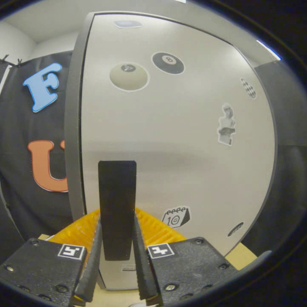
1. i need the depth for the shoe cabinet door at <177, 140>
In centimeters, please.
From the viewpoint of this photo, the shoe cabinet door at <177, 140> is 15.7 centimeters away.
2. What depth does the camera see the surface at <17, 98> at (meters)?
The camera is separated from the surface at <17, 98> by 0.446 meters.
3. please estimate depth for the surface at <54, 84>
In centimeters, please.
Relative to the camera, the surface at <54, 84> sits at a depth of 53.6 centimeters.
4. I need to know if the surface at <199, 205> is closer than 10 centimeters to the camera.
nope
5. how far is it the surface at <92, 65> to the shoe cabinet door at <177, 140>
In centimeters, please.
Going straight from the surface at <92, 65> to the shoe cabinet door at <177, 140> covers 15.1 centimeters.
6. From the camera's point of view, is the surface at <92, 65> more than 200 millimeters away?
nope
